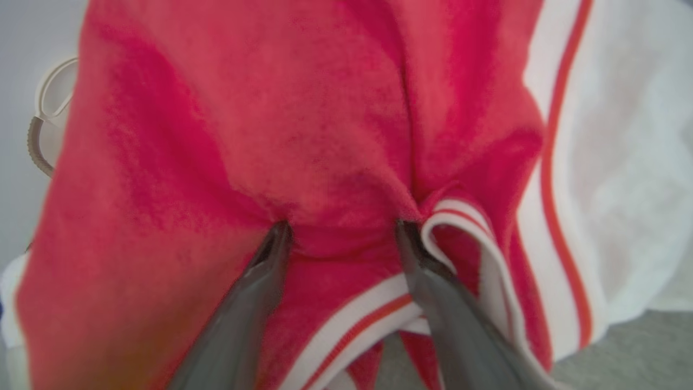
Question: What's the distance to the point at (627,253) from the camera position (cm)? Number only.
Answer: 9.1

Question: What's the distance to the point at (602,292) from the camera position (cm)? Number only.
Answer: 8.7

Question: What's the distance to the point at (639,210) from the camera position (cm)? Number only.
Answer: 9.4

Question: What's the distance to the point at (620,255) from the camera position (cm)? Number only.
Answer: 9.2

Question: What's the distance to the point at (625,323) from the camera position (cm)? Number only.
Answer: 8.2

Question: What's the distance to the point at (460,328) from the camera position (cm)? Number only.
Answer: 6.4

